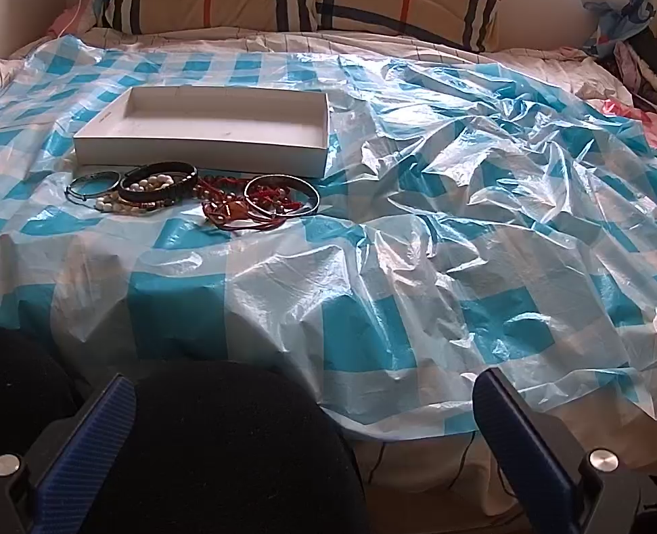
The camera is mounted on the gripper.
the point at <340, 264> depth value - 27.7 centimeters
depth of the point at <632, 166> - 48.8 centimeters
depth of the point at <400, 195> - 39.6 centimeters
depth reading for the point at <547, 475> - 6.9 centimeters
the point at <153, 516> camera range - 13.4 centimeters
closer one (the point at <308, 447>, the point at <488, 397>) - The point at <488, 397>
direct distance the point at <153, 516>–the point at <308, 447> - 7.2 centimeters
